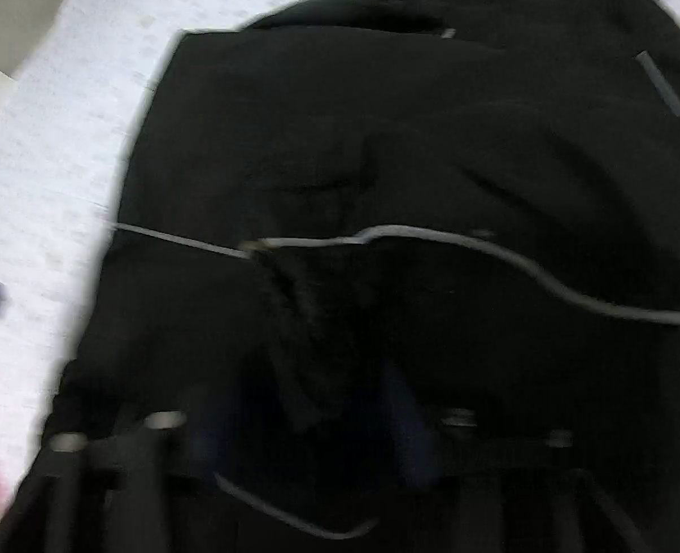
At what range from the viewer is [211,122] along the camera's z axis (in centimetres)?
20.4

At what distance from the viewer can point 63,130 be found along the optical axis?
0.40m

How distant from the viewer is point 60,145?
1.294 feet

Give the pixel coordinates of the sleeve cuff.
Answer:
(311, 317)

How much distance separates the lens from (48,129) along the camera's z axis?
0.44 metres

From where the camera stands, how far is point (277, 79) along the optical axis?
0.652 feet

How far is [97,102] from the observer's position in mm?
374

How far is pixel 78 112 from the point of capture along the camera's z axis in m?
0.40
